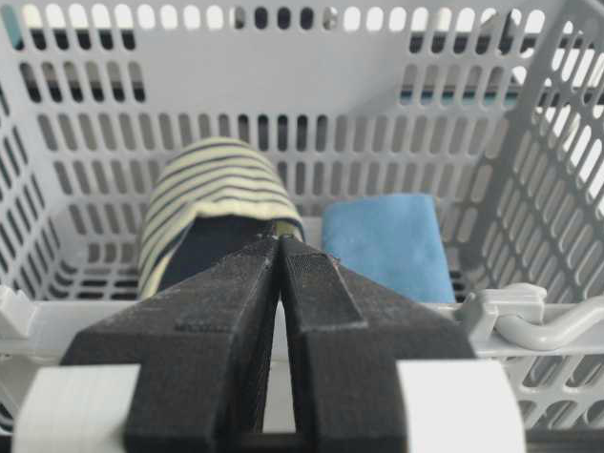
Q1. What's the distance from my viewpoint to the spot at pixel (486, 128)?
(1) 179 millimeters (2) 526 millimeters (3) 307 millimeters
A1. (2)

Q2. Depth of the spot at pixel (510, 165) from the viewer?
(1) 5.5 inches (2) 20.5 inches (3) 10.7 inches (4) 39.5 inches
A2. (2)

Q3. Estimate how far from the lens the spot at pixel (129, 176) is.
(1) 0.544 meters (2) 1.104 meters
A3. (1)

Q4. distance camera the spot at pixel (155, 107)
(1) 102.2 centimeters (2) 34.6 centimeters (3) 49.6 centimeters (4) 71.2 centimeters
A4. (3)

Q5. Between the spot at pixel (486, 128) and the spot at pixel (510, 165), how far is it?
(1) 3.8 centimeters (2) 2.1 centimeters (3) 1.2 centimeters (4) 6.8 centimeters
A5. (1)

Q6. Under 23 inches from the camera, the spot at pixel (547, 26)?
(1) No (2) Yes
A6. (2)

